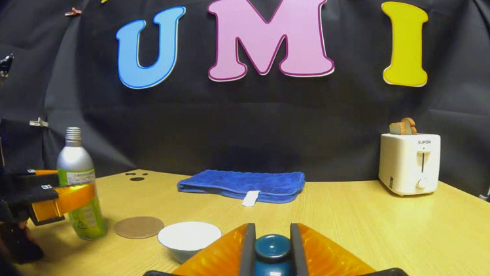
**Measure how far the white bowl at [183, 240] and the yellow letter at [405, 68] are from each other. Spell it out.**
six hundred twenty-seven millimetres

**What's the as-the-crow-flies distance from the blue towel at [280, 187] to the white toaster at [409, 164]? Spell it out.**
three hundred seven millimetres

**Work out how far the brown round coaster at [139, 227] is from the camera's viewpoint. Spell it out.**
two hundred sixty-seven millimetres

